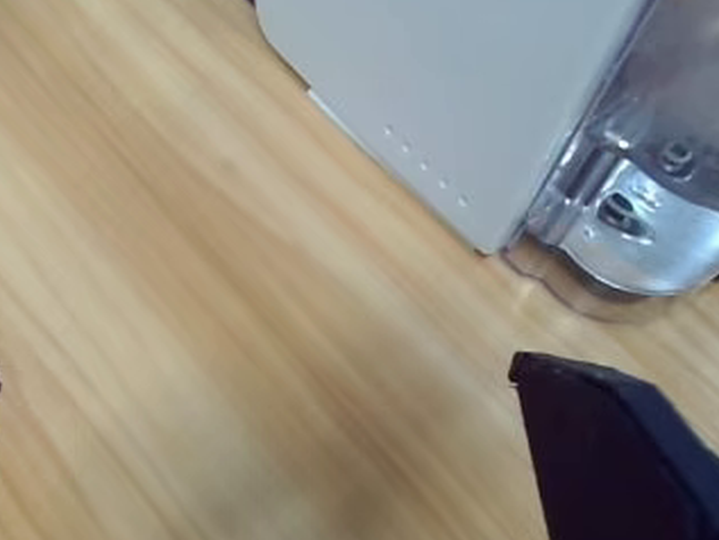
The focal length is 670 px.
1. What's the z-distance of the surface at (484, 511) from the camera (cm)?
26.3 centimetres.
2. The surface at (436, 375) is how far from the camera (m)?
0.291 metres.
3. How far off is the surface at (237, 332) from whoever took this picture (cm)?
29.0 centimetres.
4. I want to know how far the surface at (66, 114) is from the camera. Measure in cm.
34.1 centimetres.
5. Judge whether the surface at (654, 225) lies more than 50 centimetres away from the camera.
Nope.
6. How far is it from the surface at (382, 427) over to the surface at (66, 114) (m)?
0.223 metres.
